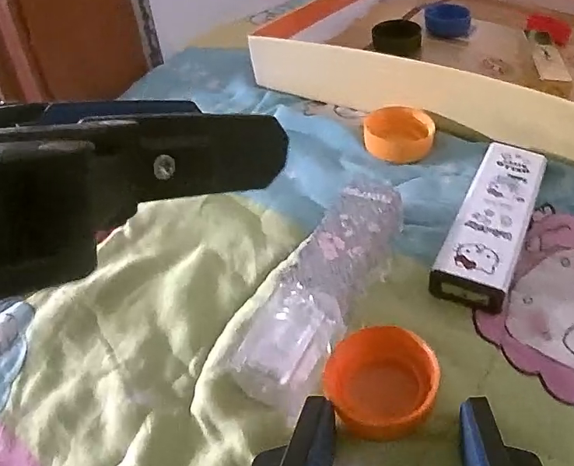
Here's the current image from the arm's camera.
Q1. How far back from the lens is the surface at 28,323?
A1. Measured from the camera, the surface at 28,323 is 17.3 centimetres away.

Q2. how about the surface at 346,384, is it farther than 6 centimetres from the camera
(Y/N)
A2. Y

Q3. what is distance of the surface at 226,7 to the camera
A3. In camera coordinates, the surface at 226,7 has a depth of 36.0 centimetres.

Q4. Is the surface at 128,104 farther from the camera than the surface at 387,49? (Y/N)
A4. N

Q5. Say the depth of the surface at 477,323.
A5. The image puts the surface at 477,323 at a depth of 13.7 centimetres.

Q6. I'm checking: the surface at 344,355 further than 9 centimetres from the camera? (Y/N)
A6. Y

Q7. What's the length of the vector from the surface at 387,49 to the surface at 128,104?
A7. In the real scene, the surface at 387,49 and the surface at 128,104 are separated by 17.9 centimetres, point to point.

